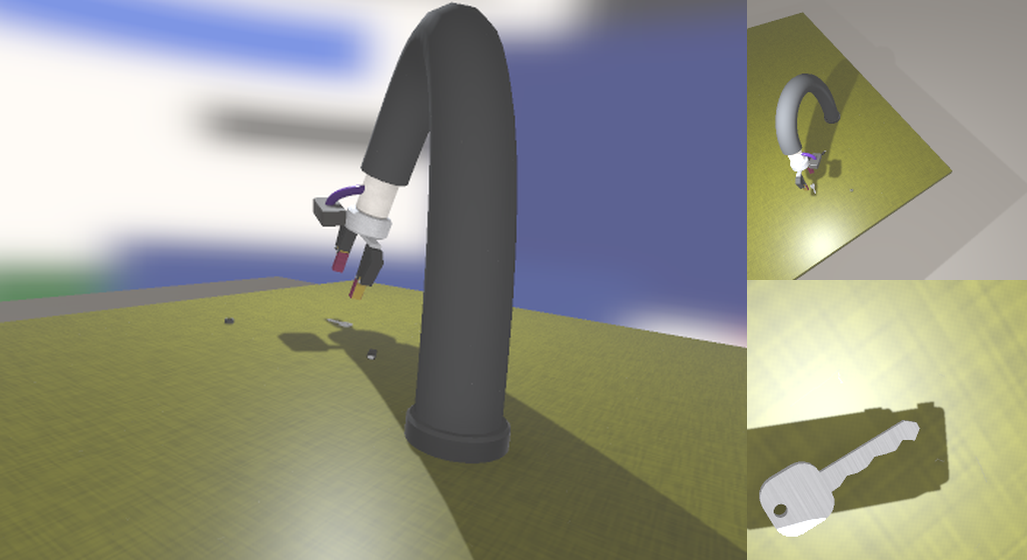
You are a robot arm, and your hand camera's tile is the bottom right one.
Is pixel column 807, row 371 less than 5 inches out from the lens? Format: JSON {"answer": false}
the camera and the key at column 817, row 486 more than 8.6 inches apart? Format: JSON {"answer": false}
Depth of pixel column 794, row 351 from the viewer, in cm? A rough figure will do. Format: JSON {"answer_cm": 17}
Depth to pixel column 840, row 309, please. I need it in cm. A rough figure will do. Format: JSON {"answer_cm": 17}
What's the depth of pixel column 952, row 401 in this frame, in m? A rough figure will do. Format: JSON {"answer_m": 0.18}
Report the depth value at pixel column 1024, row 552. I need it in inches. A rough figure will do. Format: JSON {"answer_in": 8}
